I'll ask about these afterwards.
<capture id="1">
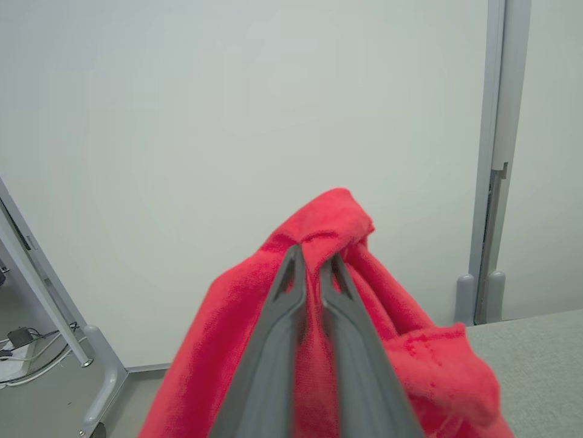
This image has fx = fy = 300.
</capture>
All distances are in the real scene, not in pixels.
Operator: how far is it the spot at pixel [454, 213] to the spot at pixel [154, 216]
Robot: 24.5 inches
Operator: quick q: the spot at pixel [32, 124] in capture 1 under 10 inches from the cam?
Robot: no
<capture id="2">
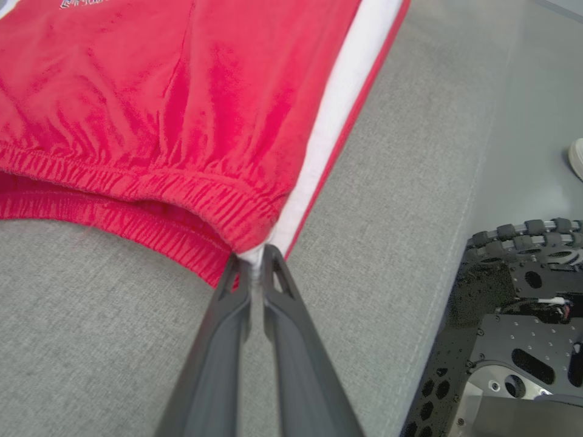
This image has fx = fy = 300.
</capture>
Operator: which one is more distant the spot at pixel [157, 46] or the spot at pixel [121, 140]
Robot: the spot at pixel [157, 46]
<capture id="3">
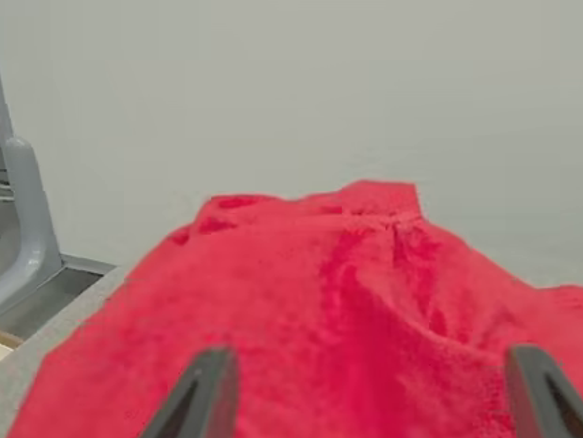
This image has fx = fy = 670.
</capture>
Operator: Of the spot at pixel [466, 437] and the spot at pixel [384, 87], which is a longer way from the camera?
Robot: the spot at pixel [384, 87]
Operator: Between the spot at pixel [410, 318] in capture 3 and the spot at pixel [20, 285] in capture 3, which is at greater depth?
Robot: the spot at pixel [20, 285] in capture 3
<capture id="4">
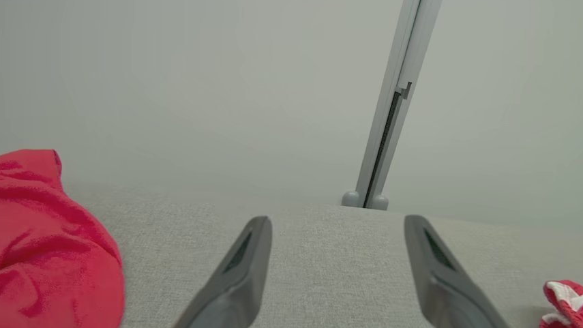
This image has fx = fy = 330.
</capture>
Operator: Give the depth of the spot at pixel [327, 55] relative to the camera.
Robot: 25.6 inches
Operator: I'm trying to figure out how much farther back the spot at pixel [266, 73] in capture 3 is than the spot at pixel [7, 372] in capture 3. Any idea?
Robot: 16.3 inches
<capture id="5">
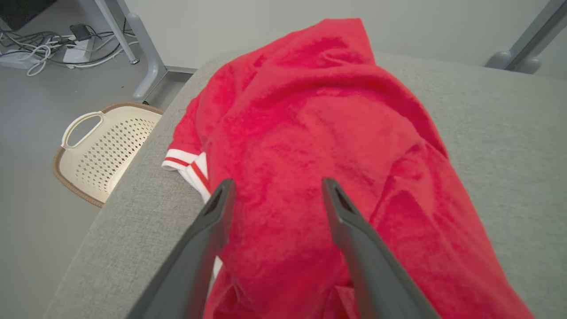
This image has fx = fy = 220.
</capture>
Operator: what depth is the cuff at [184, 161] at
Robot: 6.2 inches
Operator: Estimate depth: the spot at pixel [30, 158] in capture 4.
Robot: 11.7 inches
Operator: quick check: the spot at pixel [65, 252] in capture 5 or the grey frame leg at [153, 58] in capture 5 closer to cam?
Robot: the spot at pixel [65, 252] in capture 5
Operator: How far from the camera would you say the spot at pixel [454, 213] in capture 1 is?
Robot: 23.4 inches
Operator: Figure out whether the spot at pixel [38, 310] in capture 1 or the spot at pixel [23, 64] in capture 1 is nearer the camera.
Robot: the spot at pixel [23, 64] in capture 1
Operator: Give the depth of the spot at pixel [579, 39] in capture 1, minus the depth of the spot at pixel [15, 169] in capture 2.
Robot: 12.4 inches
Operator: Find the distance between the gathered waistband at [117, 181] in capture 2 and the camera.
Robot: 5.7 inches
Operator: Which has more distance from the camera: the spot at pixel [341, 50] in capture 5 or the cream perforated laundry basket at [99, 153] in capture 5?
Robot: the cream perforated laundry basket at [99, 153] in capture 5
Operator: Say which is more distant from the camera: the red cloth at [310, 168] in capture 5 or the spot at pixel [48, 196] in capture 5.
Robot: the spot at pixel [48, 196] in capture 5
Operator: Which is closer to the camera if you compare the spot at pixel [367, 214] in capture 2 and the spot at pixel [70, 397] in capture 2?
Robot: the spot at pixel [70, 397] in capture 2
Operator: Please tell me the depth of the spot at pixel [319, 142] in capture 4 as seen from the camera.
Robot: 28.2 inches
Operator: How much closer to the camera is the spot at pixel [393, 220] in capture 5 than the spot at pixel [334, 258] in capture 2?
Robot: 2.1 inches
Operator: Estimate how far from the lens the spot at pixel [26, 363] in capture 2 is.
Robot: 4.7 inches
